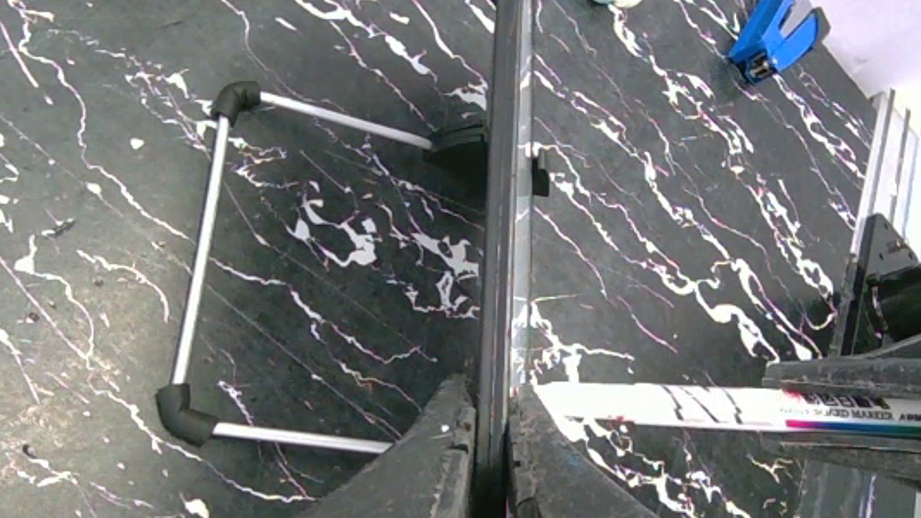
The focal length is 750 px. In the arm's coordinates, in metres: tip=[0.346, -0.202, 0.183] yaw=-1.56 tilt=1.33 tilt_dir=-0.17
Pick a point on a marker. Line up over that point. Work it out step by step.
Marker: pixel (679, 406)
Going straight down, the gripper lands at: (225, 496)
Offset right in the image: about 0.053 m
Offset up in the image: about 0.005 m
Image right, in the arm's axes = (cos(yaw), sin(yaw)) = (cos(-1.56), sin(-1.56)) = (0.011, -1.000)
Image up, in the arm's axes = (-sin(yaw), cos(yaw)) = (1.000, 0.011)
Move = offset right * image right + offset up * image up = 0.053 * (0.011, -1.000) + 0.005 * (1.000, 0.011) = (0.006, -0.053) m
New position = tip + move = (0.346, -0.202) + (0.006, -0.053) = (0.352, -0.255) m
Length of the move = sqrt(0.006^2 + (-0.053)^2) = 0.053 m
Already lined up (within 0.02 m)? 0.053 >= 0.02, so no
